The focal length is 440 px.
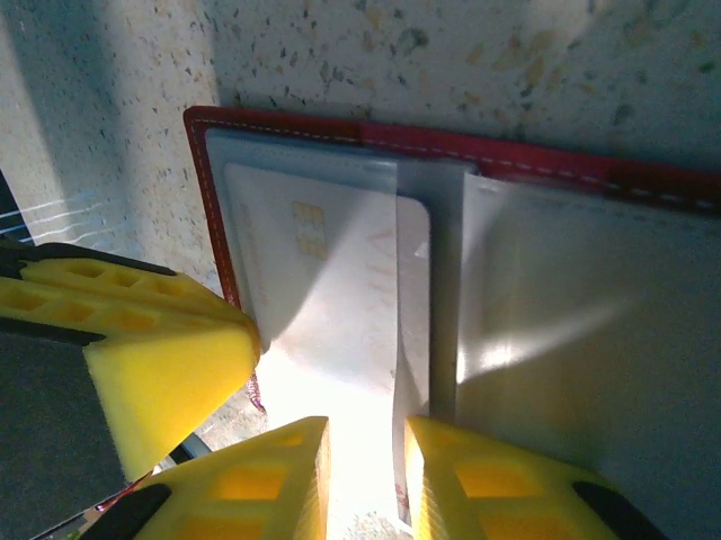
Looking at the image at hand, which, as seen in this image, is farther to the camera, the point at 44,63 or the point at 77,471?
the point at 44,63

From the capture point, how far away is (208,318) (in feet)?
0.369

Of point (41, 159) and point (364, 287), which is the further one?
point (41, 159)

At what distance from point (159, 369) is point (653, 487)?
9.6 cm

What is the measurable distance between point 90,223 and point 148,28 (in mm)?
181

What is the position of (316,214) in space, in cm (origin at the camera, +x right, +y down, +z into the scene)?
(-0.9, -1.2, 8.7)

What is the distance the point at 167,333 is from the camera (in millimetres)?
101

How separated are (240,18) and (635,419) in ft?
0.340

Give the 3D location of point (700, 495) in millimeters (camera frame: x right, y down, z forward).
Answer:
(47, 31, 61)

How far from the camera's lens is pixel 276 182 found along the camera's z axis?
0.091 m

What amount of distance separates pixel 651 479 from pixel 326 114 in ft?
0.270

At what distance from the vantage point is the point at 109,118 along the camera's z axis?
17.2cm

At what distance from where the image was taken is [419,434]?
7.9 cm

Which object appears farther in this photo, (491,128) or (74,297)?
(74,297)

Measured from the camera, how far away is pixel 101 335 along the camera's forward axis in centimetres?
9.3

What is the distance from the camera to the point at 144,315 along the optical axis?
0.107 metres

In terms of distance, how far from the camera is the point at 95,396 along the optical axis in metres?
0.092

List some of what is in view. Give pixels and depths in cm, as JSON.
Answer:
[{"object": "pale card", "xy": [327, 293], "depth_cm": 9.5}]
